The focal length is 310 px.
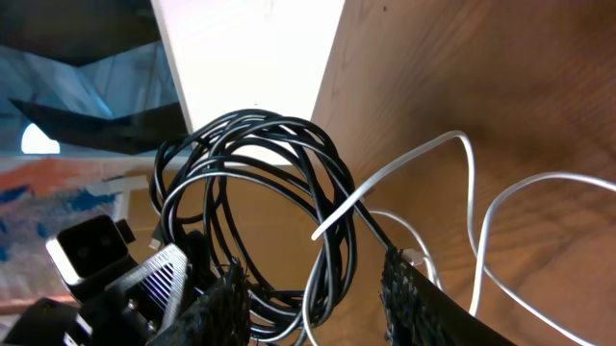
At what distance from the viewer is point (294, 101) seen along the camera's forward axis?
842 mm

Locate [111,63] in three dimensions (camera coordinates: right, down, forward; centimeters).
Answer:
(-50.7, -28.2, 81.0)

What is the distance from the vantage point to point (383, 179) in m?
0.443

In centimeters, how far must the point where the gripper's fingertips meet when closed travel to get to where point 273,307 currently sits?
10.0

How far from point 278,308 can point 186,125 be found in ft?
2.813

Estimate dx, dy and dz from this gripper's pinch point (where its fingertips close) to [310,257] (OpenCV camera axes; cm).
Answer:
(1.8, 24.5, 92.5)

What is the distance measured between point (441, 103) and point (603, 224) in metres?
0.173

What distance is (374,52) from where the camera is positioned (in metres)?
0.463

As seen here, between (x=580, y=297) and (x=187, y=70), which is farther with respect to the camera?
(x=187, y=70)

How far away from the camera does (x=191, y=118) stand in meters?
0.891

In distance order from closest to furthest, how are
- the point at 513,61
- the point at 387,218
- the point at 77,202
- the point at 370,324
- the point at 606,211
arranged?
the point at 606,211
the point at 513,61
the point at 387,218
the point at 370,324
the point at 77,202

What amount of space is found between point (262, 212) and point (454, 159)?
84.5 cm

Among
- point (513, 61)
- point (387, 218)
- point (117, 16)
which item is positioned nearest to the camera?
point (513, 61)

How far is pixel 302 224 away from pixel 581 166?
92.3 cm

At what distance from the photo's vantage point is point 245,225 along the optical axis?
104.3 centimetres

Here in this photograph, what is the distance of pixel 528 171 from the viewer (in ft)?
0.713

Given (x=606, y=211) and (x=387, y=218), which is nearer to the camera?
(x=606, y=211)

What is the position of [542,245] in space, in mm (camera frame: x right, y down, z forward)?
(160, 50, 208)

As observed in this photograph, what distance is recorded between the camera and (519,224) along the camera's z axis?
226 millimetres

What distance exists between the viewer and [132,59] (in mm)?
798

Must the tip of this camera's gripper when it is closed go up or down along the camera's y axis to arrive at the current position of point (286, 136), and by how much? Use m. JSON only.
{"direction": "up", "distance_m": 0.053}

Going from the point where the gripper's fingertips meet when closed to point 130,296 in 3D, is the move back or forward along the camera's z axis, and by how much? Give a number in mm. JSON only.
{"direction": "forward", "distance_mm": 115}

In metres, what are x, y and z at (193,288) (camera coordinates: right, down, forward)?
(-0.073, 0.078, 0.205)

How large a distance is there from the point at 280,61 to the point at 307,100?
150mm

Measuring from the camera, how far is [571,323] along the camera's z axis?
0.626 ft

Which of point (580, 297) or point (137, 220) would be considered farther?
point (137, 220)

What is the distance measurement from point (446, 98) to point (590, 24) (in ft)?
0.427
